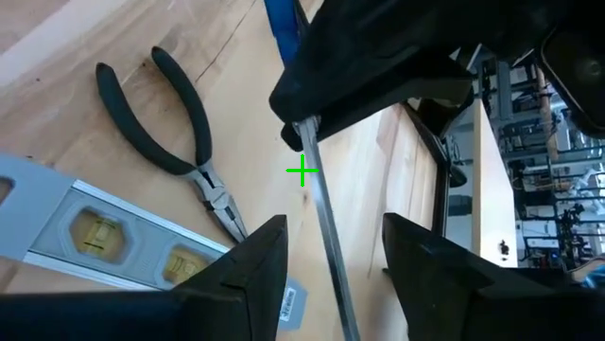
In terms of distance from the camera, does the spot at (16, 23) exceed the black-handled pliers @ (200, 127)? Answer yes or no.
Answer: No
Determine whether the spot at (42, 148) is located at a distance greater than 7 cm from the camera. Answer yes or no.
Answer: Yes
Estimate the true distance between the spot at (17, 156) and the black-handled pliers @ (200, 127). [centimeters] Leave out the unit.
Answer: 9.3
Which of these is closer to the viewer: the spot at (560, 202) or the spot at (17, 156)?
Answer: spot at (17, 156)
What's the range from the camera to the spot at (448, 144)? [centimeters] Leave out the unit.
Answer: 60.9
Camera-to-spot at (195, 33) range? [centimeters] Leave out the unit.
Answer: 21.9
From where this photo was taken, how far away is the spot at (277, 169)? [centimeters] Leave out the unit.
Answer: 26.7
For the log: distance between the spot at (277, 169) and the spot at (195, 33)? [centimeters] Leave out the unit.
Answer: 12.2
